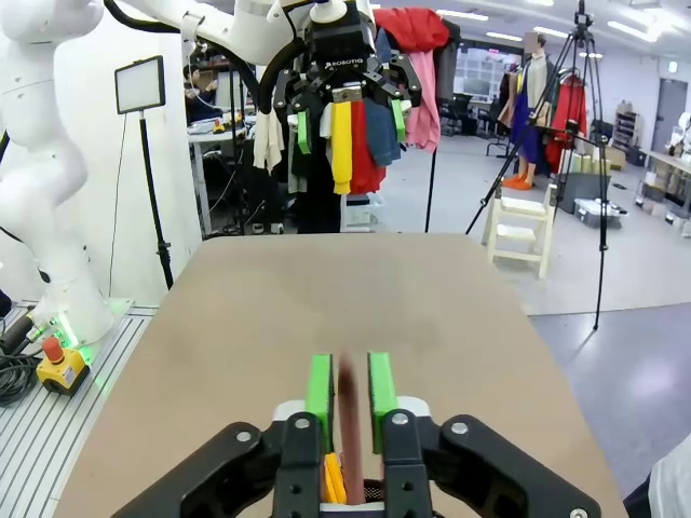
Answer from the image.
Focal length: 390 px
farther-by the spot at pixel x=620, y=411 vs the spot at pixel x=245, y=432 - 4.4ft
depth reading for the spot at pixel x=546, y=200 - 7.6ft
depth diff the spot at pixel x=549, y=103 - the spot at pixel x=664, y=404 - 6.5ft
